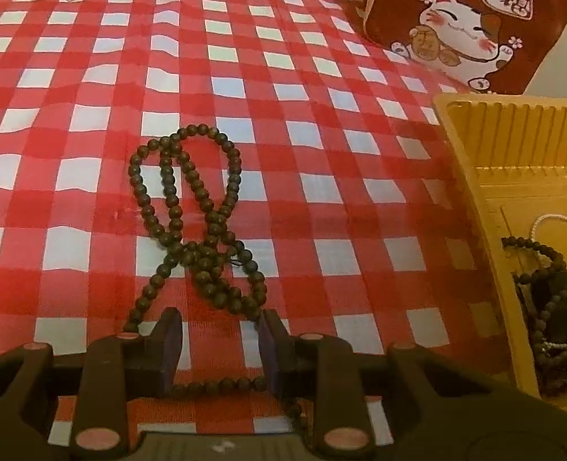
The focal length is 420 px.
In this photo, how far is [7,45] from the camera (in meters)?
0.296

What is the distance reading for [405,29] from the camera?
0.450 meters

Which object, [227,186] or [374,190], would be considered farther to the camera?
[374,190]

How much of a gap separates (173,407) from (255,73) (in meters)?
0.288

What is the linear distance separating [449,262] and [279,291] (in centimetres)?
13.7

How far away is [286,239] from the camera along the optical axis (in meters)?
0.264

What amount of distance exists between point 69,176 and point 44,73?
12.4 cm

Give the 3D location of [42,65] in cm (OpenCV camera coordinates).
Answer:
(-19.7, -13.9, 29.3)

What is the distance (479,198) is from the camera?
0.856 feet

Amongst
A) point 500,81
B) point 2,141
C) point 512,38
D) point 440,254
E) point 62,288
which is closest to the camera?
point 62,288

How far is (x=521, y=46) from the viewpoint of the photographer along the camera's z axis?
0.425m

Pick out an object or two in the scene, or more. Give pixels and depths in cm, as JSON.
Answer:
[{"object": "checked tablecloth", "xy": [5, 172], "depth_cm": 22.4}]

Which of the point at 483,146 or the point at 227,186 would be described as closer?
the point at 227,186

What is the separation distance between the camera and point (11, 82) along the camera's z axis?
0.272 m

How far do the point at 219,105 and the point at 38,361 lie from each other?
0.273 metres

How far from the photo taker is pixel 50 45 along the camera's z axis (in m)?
0.311

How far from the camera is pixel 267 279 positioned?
0.799 feet

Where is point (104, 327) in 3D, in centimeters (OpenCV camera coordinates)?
(-8.8, 5.0, 19.5)
